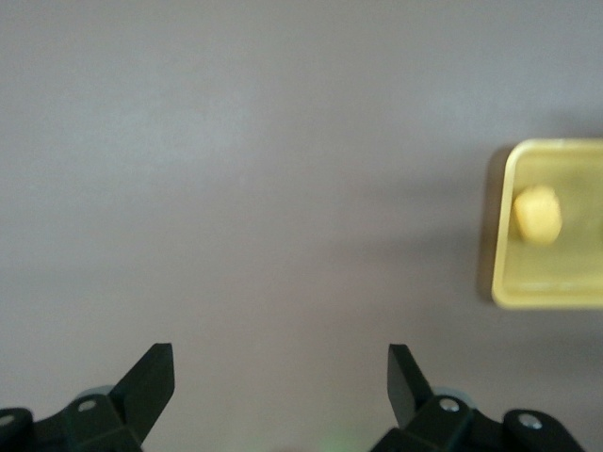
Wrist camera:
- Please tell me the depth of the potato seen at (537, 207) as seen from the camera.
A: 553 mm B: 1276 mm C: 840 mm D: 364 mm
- A
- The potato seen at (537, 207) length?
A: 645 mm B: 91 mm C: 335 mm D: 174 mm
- B
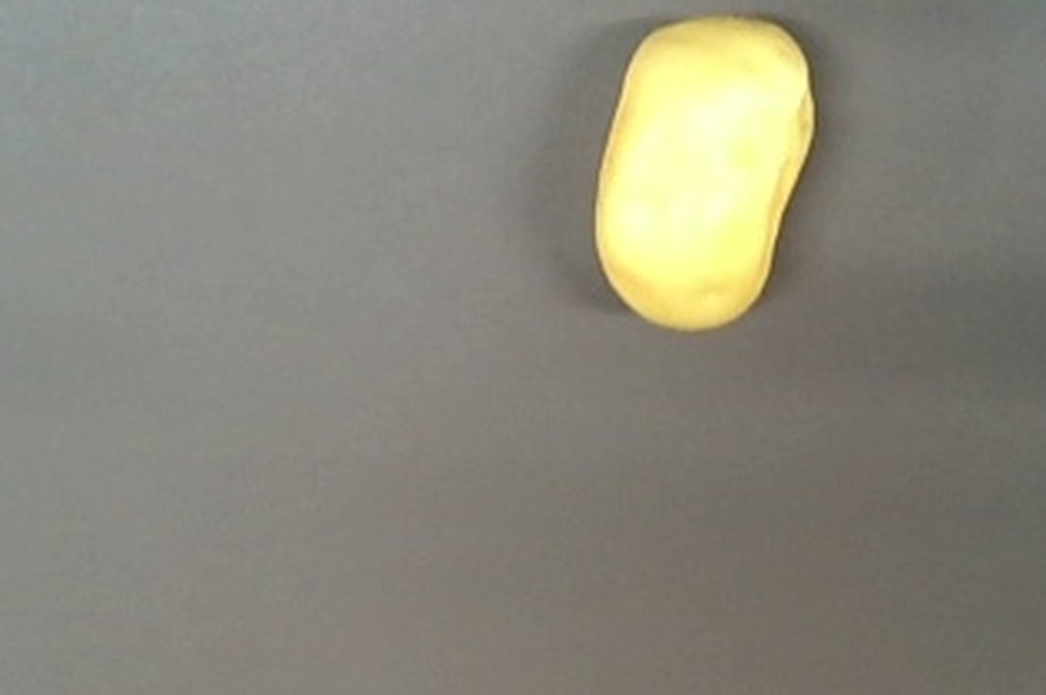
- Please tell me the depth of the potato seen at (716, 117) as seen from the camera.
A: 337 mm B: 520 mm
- A
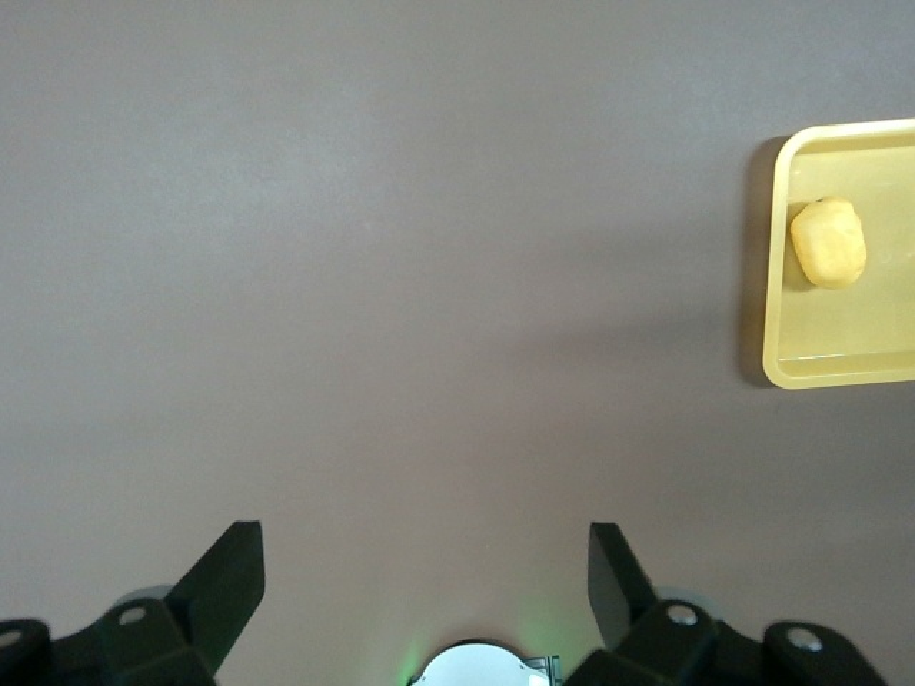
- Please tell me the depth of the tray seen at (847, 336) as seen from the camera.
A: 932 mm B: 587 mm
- B
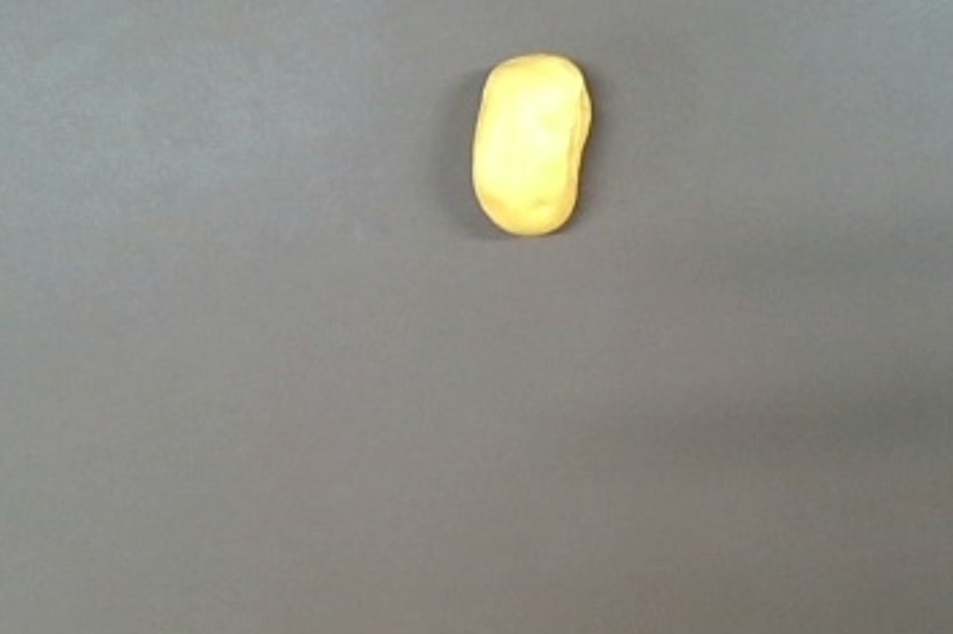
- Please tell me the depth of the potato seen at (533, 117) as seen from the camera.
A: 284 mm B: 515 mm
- B
